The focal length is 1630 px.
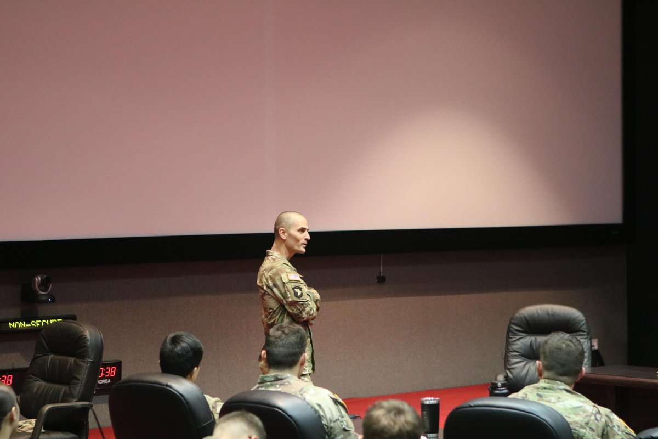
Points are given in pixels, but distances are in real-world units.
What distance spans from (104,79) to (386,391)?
385 cm

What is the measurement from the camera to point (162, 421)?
5.34 m

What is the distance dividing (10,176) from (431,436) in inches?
174

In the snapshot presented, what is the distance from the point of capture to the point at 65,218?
10.2 meters

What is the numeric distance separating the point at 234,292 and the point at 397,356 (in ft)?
6.25

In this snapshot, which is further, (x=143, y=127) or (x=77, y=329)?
(x=143, y=127)

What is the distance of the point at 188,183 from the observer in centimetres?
1097

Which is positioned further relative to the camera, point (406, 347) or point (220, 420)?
point (406, 347)

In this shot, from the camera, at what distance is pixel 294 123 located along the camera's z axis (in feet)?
38.6

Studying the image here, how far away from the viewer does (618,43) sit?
48.8 feet

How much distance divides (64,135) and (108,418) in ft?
6.53

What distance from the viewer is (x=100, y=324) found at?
35.3ft

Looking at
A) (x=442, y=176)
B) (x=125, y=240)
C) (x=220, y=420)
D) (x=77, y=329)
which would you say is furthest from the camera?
(x=442, y=176)

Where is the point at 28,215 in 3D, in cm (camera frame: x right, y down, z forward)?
(-185, -2, 1004)

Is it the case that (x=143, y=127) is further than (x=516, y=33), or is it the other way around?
(x=516, y=33)

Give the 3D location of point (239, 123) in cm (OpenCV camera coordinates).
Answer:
(-62, -67, 1134)

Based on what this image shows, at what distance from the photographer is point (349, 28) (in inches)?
481

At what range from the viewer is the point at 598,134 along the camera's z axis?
575 inches

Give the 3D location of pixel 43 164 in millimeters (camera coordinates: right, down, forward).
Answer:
(-1772, -338, 10102)

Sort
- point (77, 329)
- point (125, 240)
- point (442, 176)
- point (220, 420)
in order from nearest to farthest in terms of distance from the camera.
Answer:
point (220, 420) < point (77, 329) < point (125, 240) < point (442, 176)

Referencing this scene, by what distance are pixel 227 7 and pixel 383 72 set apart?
67.2 inches

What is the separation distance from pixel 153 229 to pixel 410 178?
2725mm

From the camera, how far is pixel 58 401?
8.11 metres
